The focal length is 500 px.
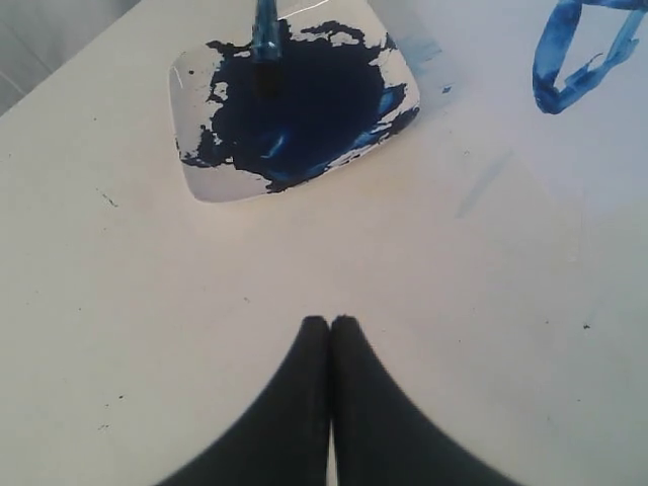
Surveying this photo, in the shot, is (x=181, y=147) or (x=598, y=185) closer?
(x=598, y=185)

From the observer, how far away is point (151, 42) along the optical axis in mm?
644

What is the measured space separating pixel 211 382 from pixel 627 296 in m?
0.300

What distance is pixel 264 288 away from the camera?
0.414 meters

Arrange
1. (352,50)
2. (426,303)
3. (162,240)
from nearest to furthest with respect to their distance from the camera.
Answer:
(426,303), (162,240), (352,50)

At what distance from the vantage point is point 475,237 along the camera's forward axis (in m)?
0.385

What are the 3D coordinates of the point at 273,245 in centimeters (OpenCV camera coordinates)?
(-4.3, 2.2, 43.4)

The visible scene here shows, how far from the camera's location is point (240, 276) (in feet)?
1.399

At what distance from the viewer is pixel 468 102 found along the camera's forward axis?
1.501 ft

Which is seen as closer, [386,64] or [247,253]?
[247,253]

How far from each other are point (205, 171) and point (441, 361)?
0.285 metres

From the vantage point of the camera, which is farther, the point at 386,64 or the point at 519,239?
the point at 386,64

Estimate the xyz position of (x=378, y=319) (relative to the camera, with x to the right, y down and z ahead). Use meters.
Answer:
(0.041, 0.074, 0.373)

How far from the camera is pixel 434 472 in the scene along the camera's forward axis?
0.200 ft

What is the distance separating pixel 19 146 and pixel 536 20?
590 millimetres

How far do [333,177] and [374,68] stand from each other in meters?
0.129

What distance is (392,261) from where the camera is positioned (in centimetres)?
39.4

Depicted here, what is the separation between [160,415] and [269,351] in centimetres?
9.5

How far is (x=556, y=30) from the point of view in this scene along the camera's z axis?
0.473m

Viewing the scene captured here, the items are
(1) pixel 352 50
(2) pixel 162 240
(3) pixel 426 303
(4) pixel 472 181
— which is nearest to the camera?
(3) pixel 426 303

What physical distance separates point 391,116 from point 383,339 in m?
0.203

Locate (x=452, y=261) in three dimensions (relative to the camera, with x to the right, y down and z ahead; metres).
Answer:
(0.098, 0.031, 0.380)

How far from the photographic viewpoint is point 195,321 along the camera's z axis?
41.5cm
